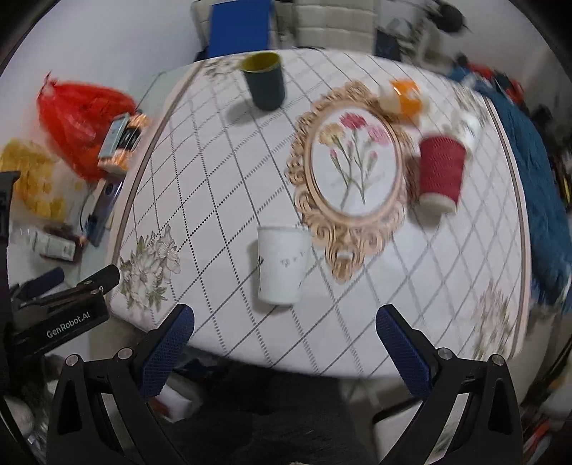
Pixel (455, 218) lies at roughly 11.6in from the camera.
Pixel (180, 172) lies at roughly 14.7in from the camera.
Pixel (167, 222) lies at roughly 13.9in from the camera.
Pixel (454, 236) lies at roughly 11.4in from the camera.
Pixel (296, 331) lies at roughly 11.6in from the camera.
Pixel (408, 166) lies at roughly 12.7in from the camera.
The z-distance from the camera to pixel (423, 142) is 10.8in.
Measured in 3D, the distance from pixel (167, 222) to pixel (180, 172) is 3.9in.
